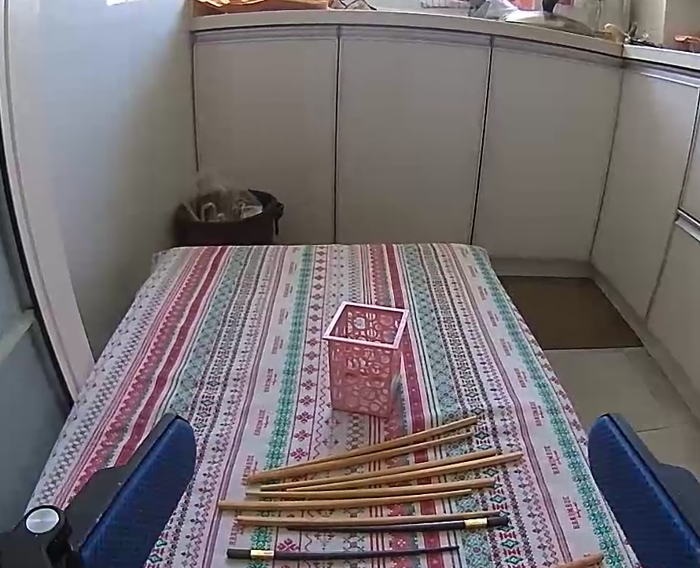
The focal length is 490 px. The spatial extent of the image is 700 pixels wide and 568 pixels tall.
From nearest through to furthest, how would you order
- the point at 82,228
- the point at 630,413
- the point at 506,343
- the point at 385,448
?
the point at 385,448
the point at 506,343
the point at 82,228
the point at 630,413

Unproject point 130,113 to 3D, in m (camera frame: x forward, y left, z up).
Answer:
(0.874, 0.454, 0.343)

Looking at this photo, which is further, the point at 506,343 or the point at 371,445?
the point at 506,343

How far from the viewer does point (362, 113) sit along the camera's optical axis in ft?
4.088

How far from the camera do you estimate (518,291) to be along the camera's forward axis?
55.55 inches

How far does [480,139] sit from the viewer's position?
49.93 inches

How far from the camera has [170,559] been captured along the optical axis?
354 millimetres

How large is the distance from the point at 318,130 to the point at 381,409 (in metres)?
0.938

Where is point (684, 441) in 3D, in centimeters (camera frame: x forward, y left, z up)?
(83.0, -71.9, -34.6)

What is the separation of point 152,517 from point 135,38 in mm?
1011

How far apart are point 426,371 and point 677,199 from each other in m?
0.810

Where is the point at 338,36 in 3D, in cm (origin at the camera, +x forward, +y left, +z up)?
(114.9, 4.1, 64.4)

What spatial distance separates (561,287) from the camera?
1.419 metres

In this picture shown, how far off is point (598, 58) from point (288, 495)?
1.326 meters

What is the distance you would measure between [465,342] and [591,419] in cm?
49.6

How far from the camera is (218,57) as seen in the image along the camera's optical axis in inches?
46.35

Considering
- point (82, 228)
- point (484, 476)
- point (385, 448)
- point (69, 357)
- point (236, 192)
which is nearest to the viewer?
point (484, 476)

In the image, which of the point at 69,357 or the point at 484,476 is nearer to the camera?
the point at 484,476

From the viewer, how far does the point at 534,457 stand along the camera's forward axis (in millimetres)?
462

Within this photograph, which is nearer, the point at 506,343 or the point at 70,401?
the point at 70,401

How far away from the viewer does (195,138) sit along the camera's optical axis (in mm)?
1288

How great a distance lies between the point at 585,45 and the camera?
110.6 cm

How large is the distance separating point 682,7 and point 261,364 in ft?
5.735
